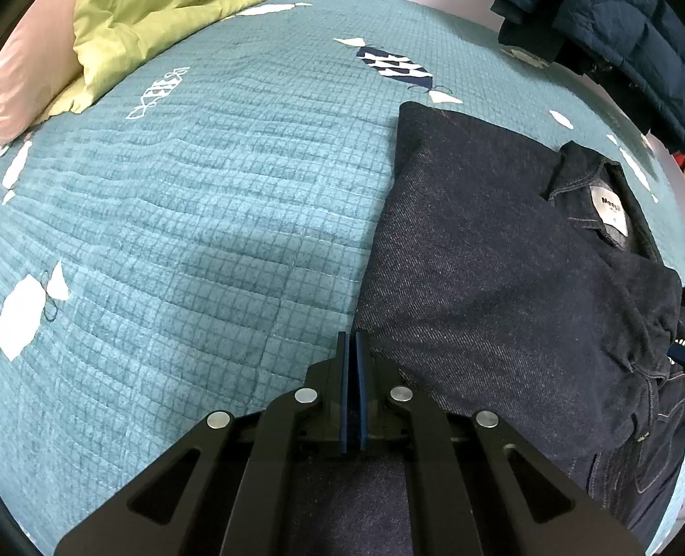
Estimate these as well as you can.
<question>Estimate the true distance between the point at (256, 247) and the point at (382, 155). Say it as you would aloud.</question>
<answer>One hundred five millimetres</answer>
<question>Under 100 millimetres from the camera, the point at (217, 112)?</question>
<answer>No</answer>
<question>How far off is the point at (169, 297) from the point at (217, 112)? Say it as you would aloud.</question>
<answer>One hundred fifty-six millimetres</answer>
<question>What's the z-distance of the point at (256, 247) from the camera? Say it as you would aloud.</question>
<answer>One hundred forty-four millimetres</answer>
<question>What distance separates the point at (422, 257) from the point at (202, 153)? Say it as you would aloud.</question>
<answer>One hundred sixty-three millimetres</answer>
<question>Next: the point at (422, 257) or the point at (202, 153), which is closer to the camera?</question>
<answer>The point at (422, 257)</answer>
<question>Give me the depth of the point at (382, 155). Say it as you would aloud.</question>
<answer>One hundred seventy-five millimetres</answer>
